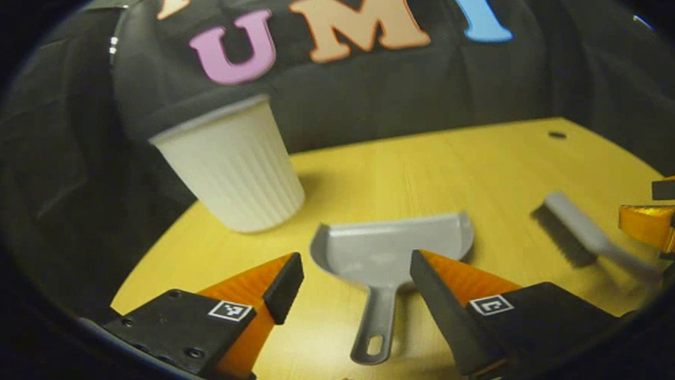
Which object, the surface at (288, 298) or the surface at (503, 280), has more distance to the camera? Tell me briefly.
Answer:
The surface at (288, 298) is further.
Work out how far the surface at (287, 295) is from the surface at (503, 280). In centimetres, please. Tell me briefly.
Answer:
approx 11.7 cm
Pick the nearer of the surface at (346, 284) and the surface at (287, 295). Tell me briefly.
Answer:
The surface at (287, 295) is closest.
Does the surface at (450, 332) appear closer to the camera than the surface at (347, 287) in this picture?
Answer:
yep
Depth reading at the surface at (428, 296) in centimetres? Tell me briefly.
Answer:
The surface at (428, 296) sits about 11.8 cm away.
Taking depth into account, what's the distance between the surface at (450, 332) and the surface at (428, 296) in centimetres? Tell me briefly.
Answer:
They're about 4.2 cm apart.
